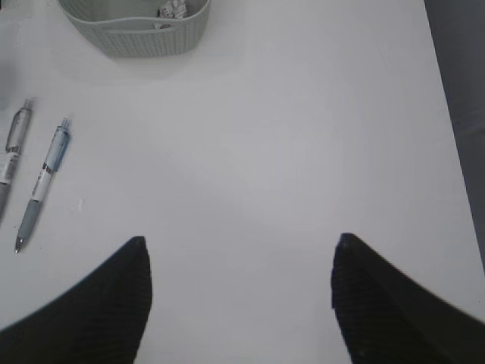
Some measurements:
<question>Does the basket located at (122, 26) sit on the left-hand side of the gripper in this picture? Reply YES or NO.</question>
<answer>YES</answer>
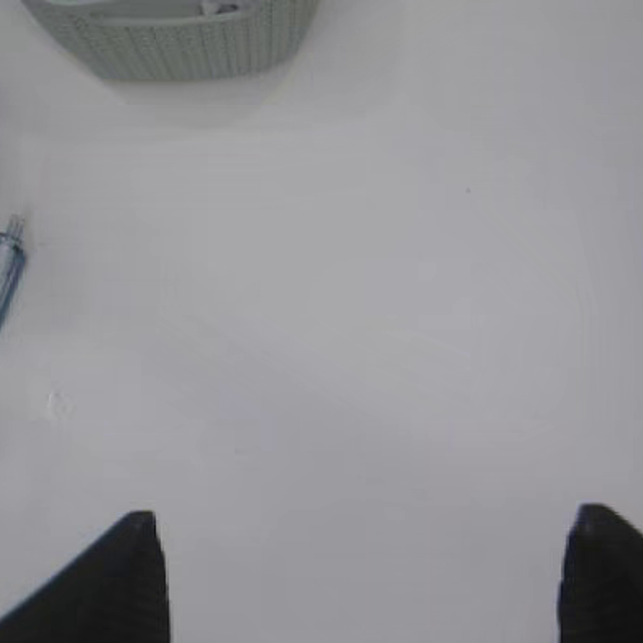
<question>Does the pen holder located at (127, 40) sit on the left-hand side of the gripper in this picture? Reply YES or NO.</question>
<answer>YES</answer>
